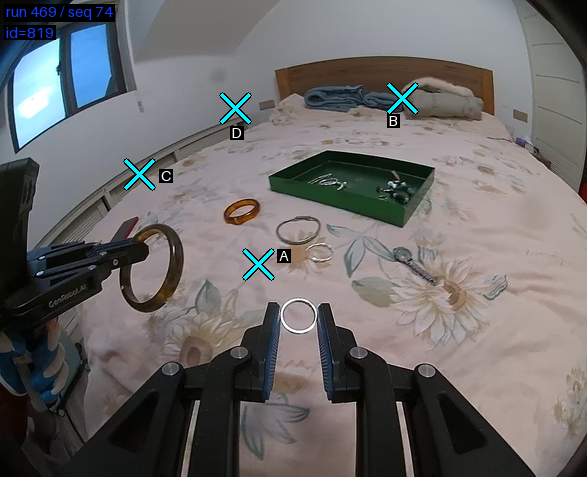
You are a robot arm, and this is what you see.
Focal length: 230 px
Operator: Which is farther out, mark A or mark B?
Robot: Mark B is more distant.
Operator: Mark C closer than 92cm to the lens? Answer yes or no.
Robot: no
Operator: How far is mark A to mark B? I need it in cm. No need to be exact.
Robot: About 154cm, straight-line.
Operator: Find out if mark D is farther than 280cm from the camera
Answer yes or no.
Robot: no
